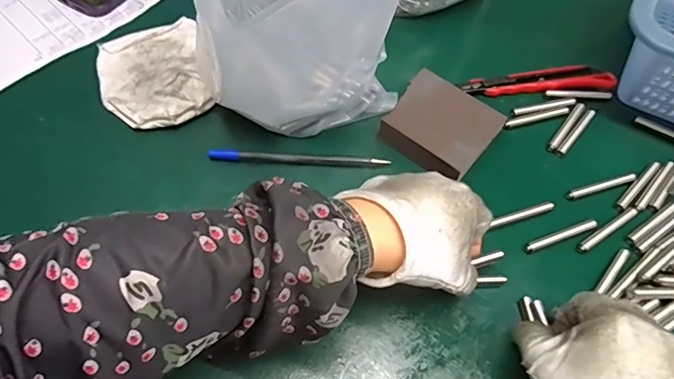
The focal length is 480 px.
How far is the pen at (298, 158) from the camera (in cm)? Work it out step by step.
Edges: (207, 155), (391, 164)
Actual size across the line of sight ≈ 14.8 cm
Size in the image = sqrt((391 - 207)^2 + (164 - 155)^2) = 184 px
Distance = focal length * actual size / size in the image = 480 * 14.8 / 184 = 38.6 cm
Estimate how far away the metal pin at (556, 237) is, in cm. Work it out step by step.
Edges: (524, 249), (597, 221)
Actual size across the line of sight ≈ 5.7 cm
Size in the image = sqrt((597 - 524)^2 + (249 - 221)^2) = 78 px
Distance = focal length * actual size / size in the image = 480 * 5.7 / 78 = 35.1 cm
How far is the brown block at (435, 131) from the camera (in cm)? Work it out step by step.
Edges: (398, 100), (482, 153)
Actual size across the line of sight ≈ 8.1 cm
Size in the image = sqrt((482 - 398)^2 + (153 - 100)^2) = 99 px
Distance = focal length * actual size / size in the image = 480 * 8.1 / 99 = 39.3 cm
